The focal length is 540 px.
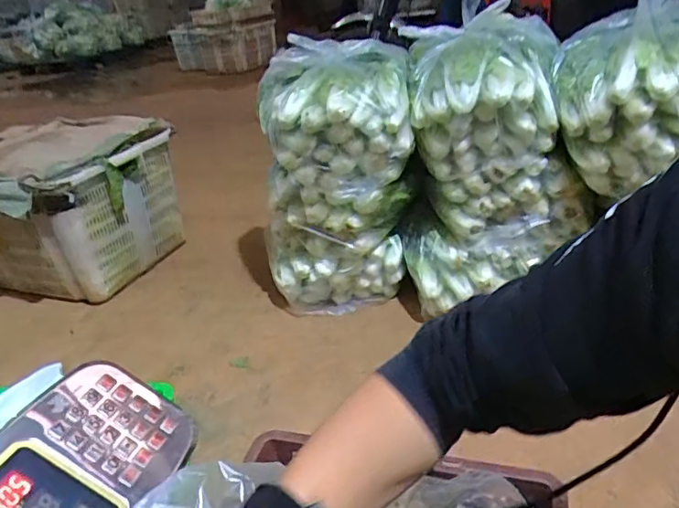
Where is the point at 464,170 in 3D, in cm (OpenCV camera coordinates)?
(26.0, -17.4, 113.3)

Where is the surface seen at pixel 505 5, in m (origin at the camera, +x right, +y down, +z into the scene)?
(0.391, -0.585, 1.279)

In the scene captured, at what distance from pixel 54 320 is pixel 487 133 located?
3.659 feet

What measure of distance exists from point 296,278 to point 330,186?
255 millimetres

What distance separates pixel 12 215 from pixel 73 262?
185 millimetres

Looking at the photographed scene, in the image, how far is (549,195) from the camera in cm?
111.9

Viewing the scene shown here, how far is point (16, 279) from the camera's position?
1.475 m

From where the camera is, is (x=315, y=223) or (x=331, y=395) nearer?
(x=331, y=395)

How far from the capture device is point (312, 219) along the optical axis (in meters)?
1.217

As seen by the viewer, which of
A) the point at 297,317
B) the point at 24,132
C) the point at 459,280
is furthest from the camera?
the point at 24,132

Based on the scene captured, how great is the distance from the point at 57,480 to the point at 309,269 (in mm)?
831

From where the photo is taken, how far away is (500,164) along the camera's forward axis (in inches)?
44.34

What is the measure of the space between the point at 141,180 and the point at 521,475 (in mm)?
1264

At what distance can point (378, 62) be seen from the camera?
4.186ft

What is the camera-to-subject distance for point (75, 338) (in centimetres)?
124.2

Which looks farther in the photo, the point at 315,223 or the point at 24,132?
the point at 24,132

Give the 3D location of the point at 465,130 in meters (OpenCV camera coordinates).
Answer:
(0.255, -0.251, 1.102)

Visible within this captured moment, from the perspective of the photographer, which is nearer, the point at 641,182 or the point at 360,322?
the point at 641,182

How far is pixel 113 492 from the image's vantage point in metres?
0.504

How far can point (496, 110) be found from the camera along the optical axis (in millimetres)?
1076

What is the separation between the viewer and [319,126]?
3.666 ft

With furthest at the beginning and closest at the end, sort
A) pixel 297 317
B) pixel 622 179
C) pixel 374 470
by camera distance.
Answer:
1. pixel 297 317
2. pixel 622 179
3. pixel 374 470

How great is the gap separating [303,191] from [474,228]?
1.229 ft
